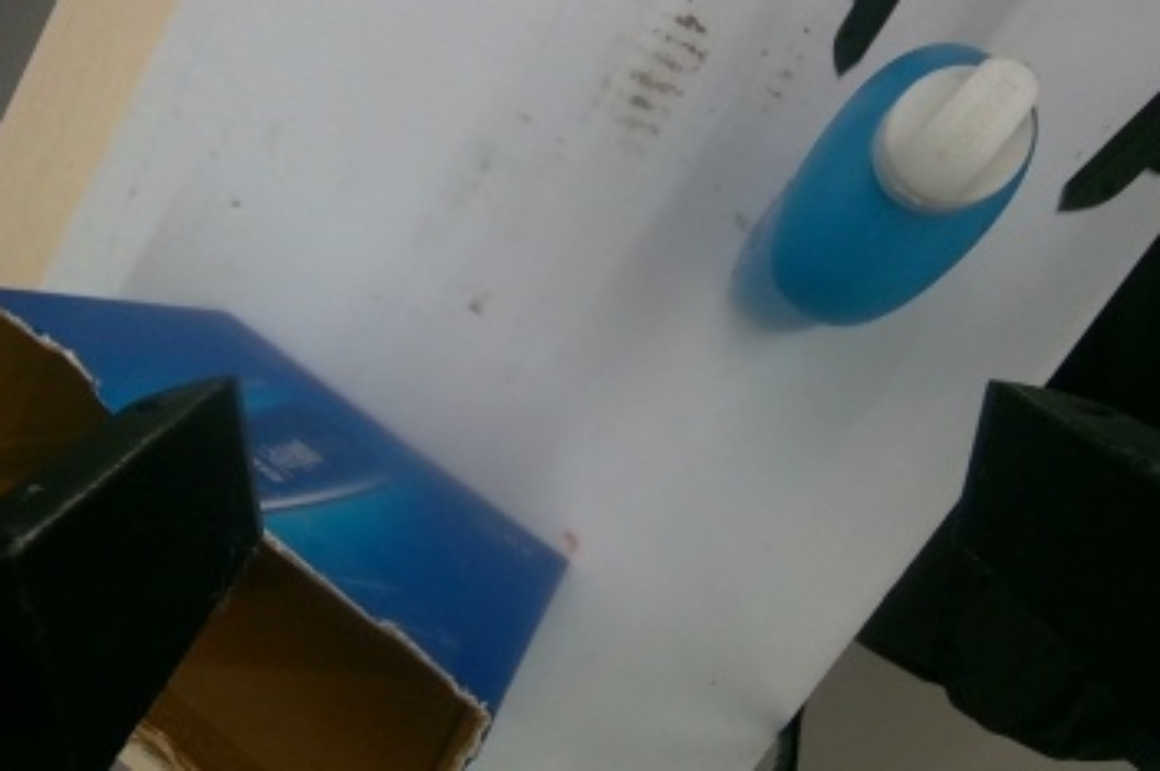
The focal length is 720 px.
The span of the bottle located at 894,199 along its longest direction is 0.081 m.
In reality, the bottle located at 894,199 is 0.049 m wide.
